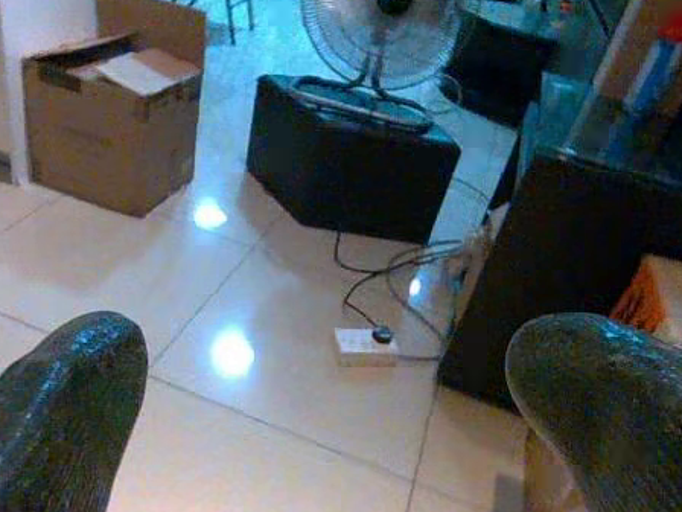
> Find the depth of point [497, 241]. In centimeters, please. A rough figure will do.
Around 101 centimeters
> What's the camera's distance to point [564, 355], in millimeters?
Around 92 millimeters
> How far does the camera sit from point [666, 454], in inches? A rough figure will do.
Around 3 inches
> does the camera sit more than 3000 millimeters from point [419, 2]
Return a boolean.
False
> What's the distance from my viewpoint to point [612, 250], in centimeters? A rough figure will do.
Around 96 centimeters
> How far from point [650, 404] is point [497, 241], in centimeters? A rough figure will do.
Around 95 centimeters
